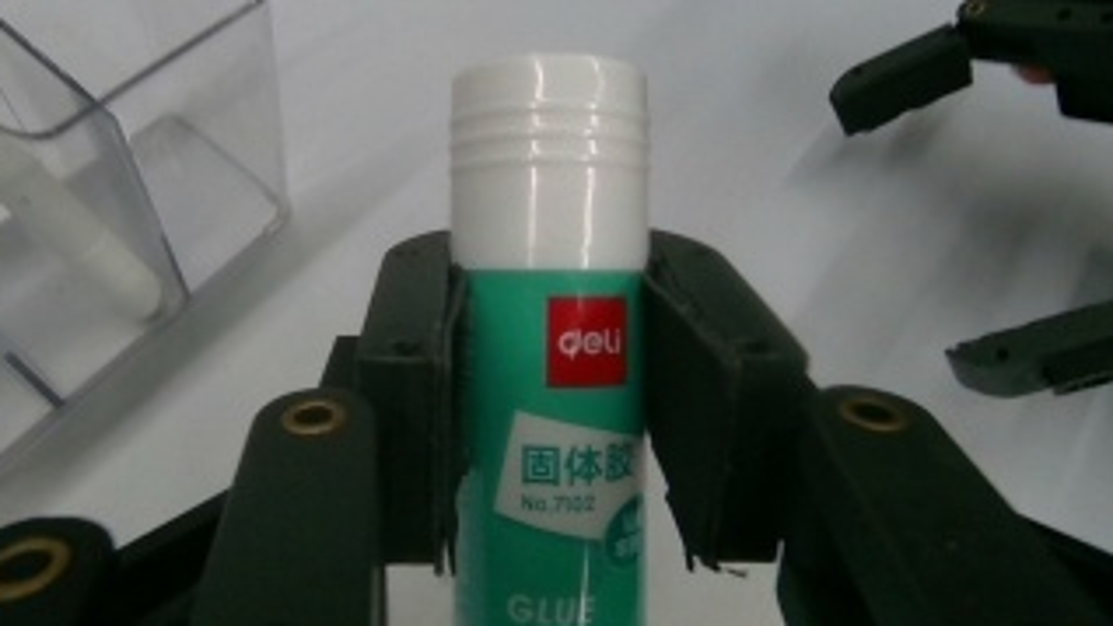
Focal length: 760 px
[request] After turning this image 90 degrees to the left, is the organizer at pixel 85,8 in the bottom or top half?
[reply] Bottom.
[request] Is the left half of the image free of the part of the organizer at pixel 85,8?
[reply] No.
